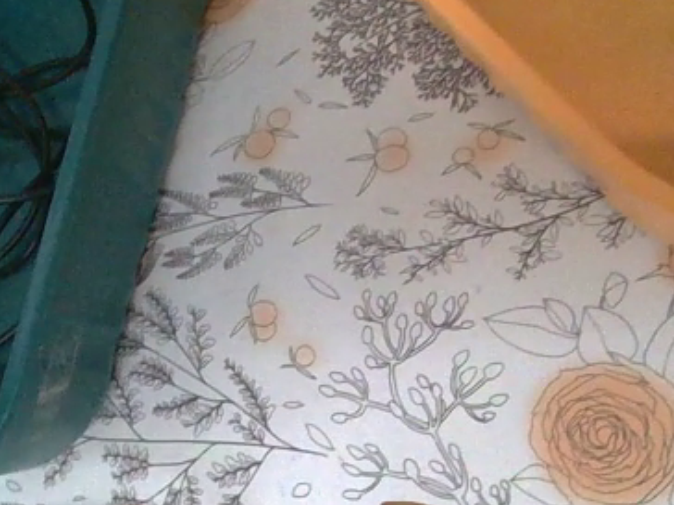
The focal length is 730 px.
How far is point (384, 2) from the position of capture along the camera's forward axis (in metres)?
0.252

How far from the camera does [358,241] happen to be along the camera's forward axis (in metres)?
0.235

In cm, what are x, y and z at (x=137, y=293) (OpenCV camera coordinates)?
(-7.1, 1.5, 25.3)

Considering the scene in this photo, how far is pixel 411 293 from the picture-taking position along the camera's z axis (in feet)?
0.744

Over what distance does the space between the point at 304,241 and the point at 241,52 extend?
0.077 metres

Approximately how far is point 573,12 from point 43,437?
0.672 ft

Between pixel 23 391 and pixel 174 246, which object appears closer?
pixel 23 391

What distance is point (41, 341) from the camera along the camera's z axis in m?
0.189

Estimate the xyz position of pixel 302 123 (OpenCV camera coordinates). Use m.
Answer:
(-0.012, -0.045, 0.250)

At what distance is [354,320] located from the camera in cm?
23.0

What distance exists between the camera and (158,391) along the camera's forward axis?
243 mm

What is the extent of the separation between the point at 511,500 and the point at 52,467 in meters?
0.156

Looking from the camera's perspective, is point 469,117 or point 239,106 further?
point 239,106

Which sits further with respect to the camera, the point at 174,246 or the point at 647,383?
the point at 174,246

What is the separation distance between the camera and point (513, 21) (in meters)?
0.233

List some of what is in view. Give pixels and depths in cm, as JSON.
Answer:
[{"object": "teal tray", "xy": [87, 213], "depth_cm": 20.1}]

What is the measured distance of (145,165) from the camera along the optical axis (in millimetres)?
236
